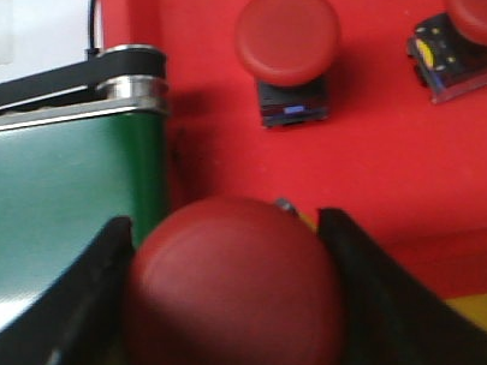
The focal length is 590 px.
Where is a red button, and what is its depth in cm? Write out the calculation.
Pixel: (287, 28)
Edge pixels: (236, 36), (338, 36)
Size in the image = 338 - 236 = 102 px
Actual size ≈ 3.6 cm
Distance = focal length · actual size / size in the image = 590 · 3.6 / 102 = 20.8 cm
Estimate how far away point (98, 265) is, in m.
0.091
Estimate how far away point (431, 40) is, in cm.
24.2
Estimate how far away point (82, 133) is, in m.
0.213
